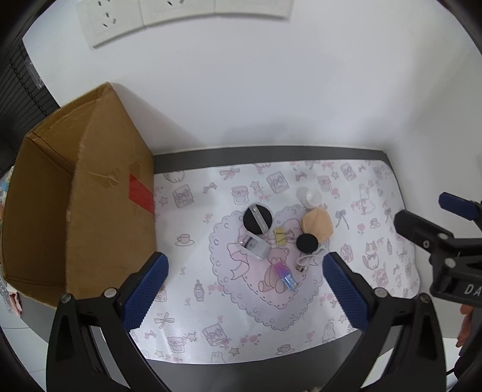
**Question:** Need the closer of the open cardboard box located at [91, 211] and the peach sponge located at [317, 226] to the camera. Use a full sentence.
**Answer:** Of the open cardboard box located at [91, 211] and the peach sponge located at [317, 226], the one in front from the camera's view is the open cardboard box.

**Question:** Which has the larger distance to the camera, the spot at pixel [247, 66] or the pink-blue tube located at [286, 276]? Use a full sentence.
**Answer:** Of the spot at pixel [247, 66] and the pink-blue tube located at [286, 276], the more remote from the camera is the pink-blue tube located at [286, 276].

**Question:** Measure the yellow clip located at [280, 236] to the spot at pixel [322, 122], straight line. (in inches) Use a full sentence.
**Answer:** From the yellow clip located at [280, 236] to the spot at pixel [322, 122] it is 9.2 inches.

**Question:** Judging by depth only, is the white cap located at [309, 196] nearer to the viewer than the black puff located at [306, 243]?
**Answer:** no

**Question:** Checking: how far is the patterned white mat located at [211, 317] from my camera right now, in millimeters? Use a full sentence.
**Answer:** The camera is separated from the patterned white mat located at [211, 317] by 261 millimeters.

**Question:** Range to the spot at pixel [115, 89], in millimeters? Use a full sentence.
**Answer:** From the viewpoint of this photo, the spot at pixel [115, 89] is 181 millimeters away.

